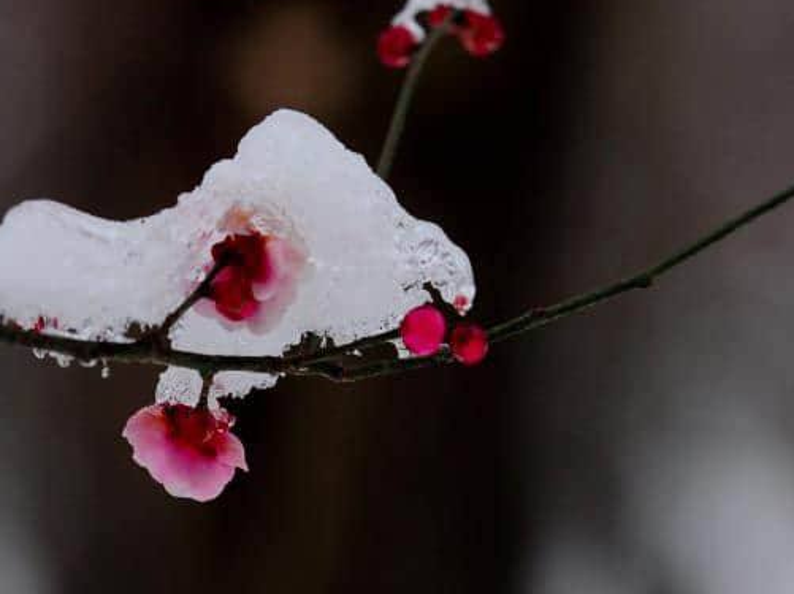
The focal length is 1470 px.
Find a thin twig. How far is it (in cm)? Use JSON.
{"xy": [408, 97], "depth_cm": 24.8}
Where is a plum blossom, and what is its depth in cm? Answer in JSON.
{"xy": [186, 449], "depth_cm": 22.3}
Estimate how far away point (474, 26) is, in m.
0.269
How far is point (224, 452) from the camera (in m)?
0.225
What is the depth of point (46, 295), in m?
0.207
